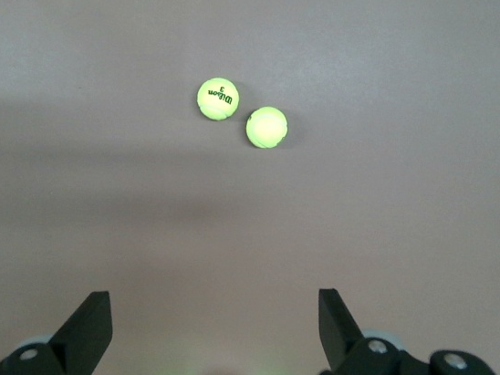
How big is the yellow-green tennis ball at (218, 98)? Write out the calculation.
Real size ≈ 6.5 cm
Opposite edges: (209, 80), (227, 117)
Size in pixels = √((227 - 209)² + (117 - 80)²) = 41 px
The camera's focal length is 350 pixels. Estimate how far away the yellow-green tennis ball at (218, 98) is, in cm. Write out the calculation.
Distance = focal length · real size / size in pixels = 350 · 6.5 / 41 = 55.5 cm
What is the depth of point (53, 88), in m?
0.626
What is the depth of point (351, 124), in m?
0.612
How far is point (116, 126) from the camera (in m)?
0.633
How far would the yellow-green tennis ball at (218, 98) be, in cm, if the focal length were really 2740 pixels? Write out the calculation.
Distance = focal length · real size / size in pixels = 2740 · 6.5 / 41 = 434.4 cm
